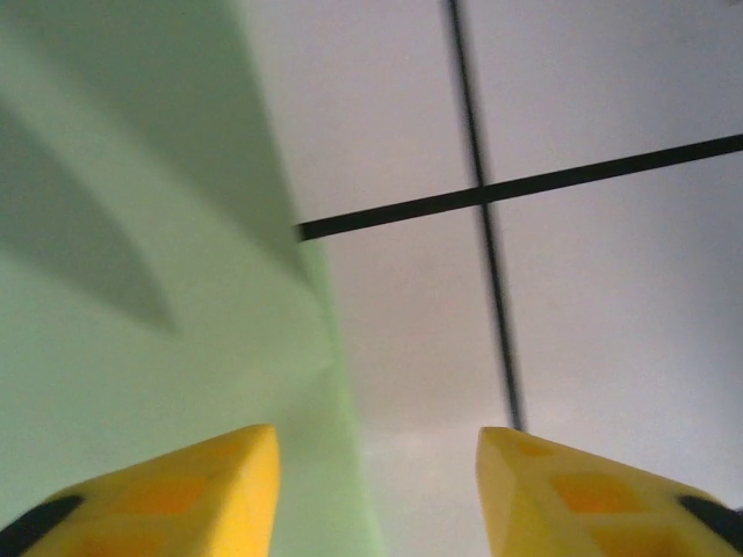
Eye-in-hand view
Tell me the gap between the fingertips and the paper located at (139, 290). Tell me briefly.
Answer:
Distance is 6.3 cm.
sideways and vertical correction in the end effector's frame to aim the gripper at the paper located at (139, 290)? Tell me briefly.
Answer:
Go 5.4 cm left and 2.4 cm up.
